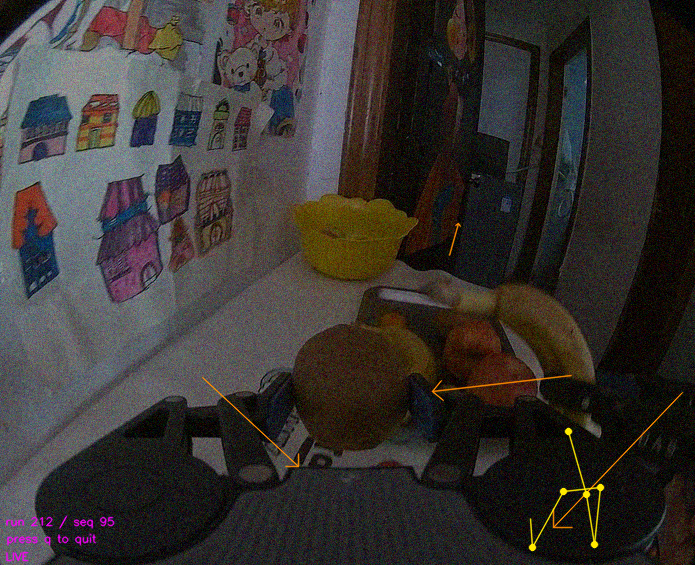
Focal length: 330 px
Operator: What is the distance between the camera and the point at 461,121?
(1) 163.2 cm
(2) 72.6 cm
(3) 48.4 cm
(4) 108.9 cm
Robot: (4)
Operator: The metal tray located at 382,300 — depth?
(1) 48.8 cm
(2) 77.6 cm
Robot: (1)
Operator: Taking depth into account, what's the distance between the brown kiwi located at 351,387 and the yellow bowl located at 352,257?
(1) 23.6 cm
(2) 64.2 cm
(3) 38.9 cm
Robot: (3)
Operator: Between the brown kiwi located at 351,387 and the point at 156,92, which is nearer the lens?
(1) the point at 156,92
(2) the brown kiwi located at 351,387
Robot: (2)
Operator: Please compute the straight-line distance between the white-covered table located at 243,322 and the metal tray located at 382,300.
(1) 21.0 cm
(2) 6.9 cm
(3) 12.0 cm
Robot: (1)
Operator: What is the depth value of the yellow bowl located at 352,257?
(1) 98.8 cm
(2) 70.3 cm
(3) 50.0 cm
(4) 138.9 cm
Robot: (3)
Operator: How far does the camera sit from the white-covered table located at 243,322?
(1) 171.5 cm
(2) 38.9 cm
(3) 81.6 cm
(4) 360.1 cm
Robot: (2)
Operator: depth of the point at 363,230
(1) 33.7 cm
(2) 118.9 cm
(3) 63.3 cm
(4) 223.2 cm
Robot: (3)
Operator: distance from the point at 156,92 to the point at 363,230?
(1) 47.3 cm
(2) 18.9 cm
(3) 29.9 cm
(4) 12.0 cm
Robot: (1)
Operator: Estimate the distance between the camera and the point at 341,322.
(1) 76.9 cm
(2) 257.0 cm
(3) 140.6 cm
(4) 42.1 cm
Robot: (4)
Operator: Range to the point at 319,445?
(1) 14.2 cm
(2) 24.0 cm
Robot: (2)
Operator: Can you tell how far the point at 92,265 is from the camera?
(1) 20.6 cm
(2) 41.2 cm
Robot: (1)
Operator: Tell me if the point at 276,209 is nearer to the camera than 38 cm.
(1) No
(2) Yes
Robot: (1)
